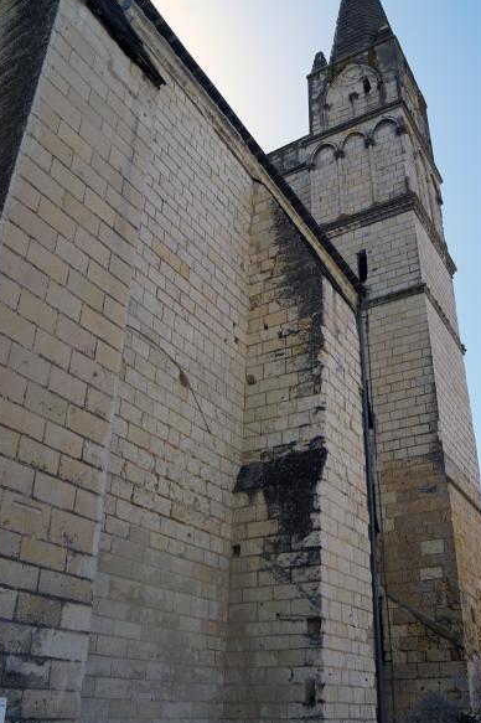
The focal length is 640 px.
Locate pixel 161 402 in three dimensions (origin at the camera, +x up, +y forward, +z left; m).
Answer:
(-0.39, 6.11, 0.74)

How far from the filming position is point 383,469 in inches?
383

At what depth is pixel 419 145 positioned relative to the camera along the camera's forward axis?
14316mm

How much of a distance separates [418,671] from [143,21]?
8.53 meters

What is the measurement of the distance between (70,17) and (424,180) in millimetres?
10806

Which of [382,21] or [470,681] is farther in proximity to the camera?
[382,21]

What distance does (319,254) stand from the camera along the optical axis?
9123 mm

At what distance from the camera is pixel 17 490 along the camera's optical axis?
11.1ft

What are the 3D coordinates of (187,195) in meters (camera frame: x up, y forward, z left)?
(1.88, 7.49, 0.59)

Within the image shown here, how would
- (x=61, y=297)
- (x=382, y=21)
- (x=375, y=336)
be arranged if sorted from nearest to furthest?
(x=61, y=297) < (x=375, y=336) < (x=382, y=21)

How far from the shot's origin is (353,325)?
8.69m

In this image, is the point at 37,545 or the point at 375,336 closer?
the point at 37,545

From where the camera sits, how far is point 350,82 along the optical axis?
14872 millimetres

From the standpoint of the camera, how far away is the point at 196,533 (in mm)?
6145

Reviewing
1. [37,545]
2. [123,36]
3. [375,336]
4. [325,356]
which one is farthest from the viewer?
[375,336]

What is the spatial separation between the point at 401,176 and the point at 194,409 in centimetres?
803

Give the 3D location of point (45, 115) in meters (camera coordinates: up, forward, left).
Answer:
(1.59, 4.34, 1.26)

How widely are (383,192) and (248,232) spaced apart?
4914 mm

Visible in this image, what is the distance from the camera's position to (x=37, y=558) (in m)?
3.40

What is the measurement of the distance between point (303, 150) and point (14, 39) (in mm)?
10380

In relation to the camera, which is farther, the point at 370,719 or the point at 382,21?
the point at 382,21

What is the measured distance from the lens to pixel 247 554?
6.47 m

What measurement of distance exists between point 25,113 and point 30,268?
1085mm
